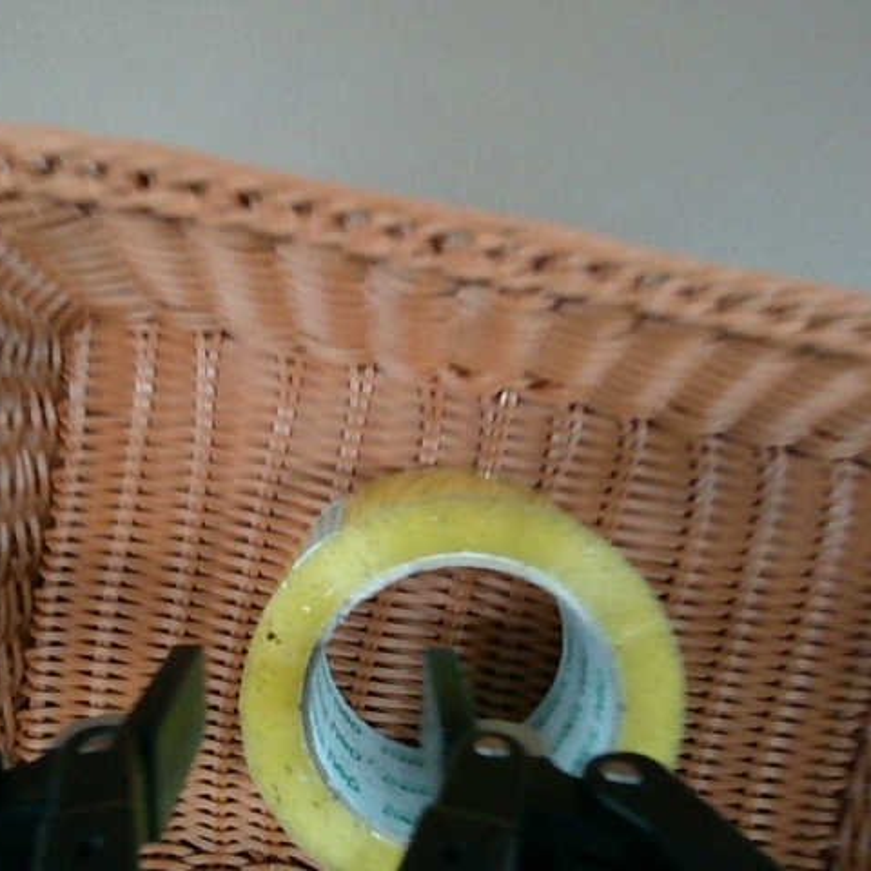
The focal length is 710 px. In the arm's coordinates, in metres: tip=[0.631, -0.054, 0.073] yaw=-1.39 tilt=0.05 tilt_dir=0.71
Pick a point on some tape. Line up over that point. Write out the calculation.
Tape: pixel (347, 790)
Spot straight below the gripper: (316, 686)
Offset right in the image ≈ 0.007 m
Offset up in the image ≈ -0.033 m
Image right, in the arm's axes = (cos(yaw), sin(yaw)) = (cos(-1.39), sin(-1.39)) = (0.180, -0.984)
Image up, in the arm's axes = (-sin(yaw), cos(yaw)) = (0.984, 0.180)
Move = offset right × image right + offset up × image up = 0.007 × (0.180, -0.984) + (-0.033) × (0.984, 0.180) = (-0.031, -0.013) m
Goal = tip + move = (0.631, -0.054) + (-0.031, -0.013) = (0.600, -0.067) m
Distance to move = √((-0.031)² + (-0.013)²) = 0.034 m
Already lined up (within 0.02 m)? 0.034 ≥ 0.02, so no
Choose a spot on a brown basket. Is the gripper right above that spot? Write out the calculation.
Brown basket: pixel (115, 362)
Spot straight below the gripper: (316, 686)
Offset right in the image ≈ -0.067 m
Offset up in the image ≈ 0.086 m
Image right, in the arm's axes = (cos(yaw), sin(yaw)) = (cos(-1.39), sin(-1.39)) = (0.180, -0.984)
Image up, in the arm's axes = (-sin(yaw), cos(yaw)) = (0.984, 0.180)
Move = offset right × image right + offset up × image up = -0.067 × (0.180, -0.984) + 0.086 × (0.984, 0.180) = (0.073, 0.081) m
Goal = tip + move = (0.631, -0.054) + (0.073, 0.081) = (0.704, 0.027) m
Distance to move = √(0.073² + 0.081²) = 0.109 m
Lined up (within 0.02 m)? 0.109 ≥ 0.02, so no
